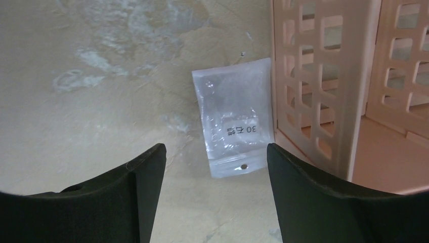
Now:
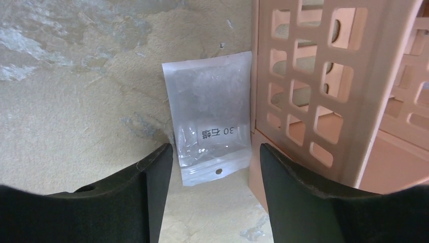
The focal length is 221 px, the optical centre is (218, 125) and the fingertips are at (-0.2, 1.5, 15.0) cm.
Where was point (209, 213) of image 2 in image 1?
[237, 206]
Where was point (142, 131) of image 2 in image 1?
[177, 127]
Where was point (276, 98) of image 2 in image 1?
[291, 99]
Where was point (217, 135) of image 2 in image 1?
[241, 133]
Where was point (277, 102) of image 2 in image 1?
[292, 102]
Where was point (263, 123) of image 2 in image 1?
[283, 122]
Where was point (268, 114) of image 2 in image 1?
[286, 113]
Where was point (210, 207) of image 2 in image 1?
[237, 201]
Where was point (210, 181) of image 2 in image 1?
[236, 175]
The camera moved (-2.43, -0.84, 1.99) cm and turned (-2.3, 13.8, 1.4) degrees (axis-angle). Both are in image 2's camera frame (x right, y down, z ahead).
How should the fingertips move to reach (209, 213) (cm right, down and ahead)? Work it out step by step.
Match in image 1: (237, 206)
Lens distortion: small
Without the rotation = (237, 206) rotated by (2.3, -13.8, -1.4) degrees = (185, 197)
Parallax in x = 185 - 209 = -24 px
Pixels from centre = 185 - 218 = -33 px
Depth = (focal length * move right - pixels from centre * move ahead) / parallax = (221 * (-2.43) - (-33) * 1.99) / (-24) = (-537.03 - (-65.67)) / (-24) = -471.36 / (-24) = 19.6 cm
Right of the camera = (x - centre x) * depth / focal length = (209 - 218) * 19.6 / 221 = -0.8 cm
Down from the camera = (y - centre y) * depth / focal length = (213 - 125) * 19.6 / 221 = 7.8 cm
From the fingertips = (right, down, depth) - fingertips = (-0.8, 7.8, 19.6) - (-0.2, 1.5, 15.0) = (-0.6, 6.3, 4.6) cm
Between the fingers? no
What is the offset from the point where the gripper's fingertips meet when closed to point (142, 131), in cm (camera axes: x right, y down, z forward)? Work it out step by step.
Match in image 1: (177, 127)
Lens distortion: small
Without the rotation = (177, 127) rotated by (2.3, -13.8, -1.4) degrees = (118, 120)
Parallax in x = 118 - 142 = -24 px
Pixels from centre = 118 - 218 = -100 px
Depth = (focal length * move right - pixels from centre * move ahead) / parallax = (221 * (-2.43) - (-100) * 1.99) / (-24) = (-537.03 - (-199)) / (-24) = -338.03 / (-24) = 14.1 cm
Right of the camera = (x - centre x) * depth / focal length = (142 - 218) * 14.1 / 221 = -4.8 cm
Down from the camera = (y - centre y) * depth / focal length = (131 - 125) * 14.1 / 221 = 0.4 cm
From the fingertips = (right, down, depth) - fingertips = (-4.8, 0.4, 14.1) - (-0.2, 1.5, 15.0) = (-4.6, -1.1, -0.9) cm
Between the fingers? maybe
